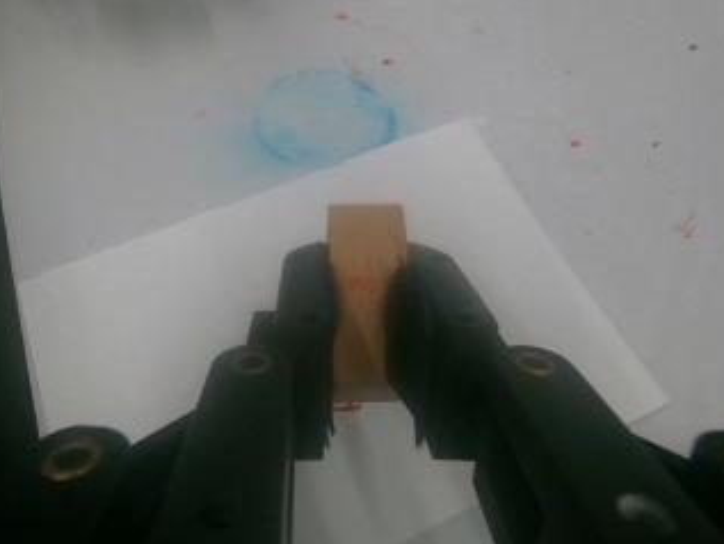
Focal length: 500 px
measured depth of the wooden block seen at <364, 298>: 3.9 inches.
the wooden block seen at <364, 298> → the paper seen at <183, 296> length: 2.4 inches.
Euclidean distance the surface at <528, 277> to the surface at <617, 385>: 1.4 inches.
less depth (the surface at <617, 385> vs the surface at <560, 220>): The surface at <617, 385>.
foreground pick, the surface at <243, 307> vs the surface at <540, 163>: The surface at <243, 307>.
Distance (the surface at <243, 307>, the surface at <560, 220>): 4.0 inches.
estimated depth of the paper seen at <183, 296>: 5.3 inches.
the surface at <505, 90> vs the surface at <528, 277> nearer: The surface at <528, 277>.
